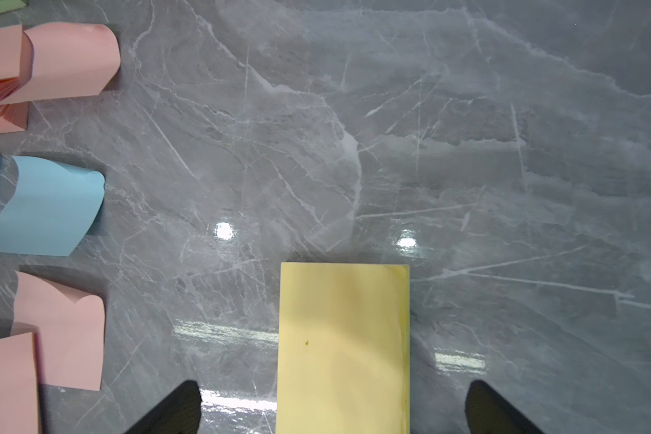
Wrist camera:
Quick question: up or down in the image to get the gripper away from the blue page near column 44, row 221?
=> down
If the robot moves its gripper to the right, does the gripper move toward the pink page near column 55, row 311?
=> no
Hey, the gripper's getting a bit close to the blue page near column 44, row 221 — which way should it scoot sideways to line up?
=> left
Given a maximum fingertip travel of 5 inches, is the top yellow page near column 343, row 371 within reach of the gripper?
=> yes
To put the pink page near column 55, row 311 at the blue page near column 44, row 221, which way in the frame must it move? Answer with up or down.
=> up
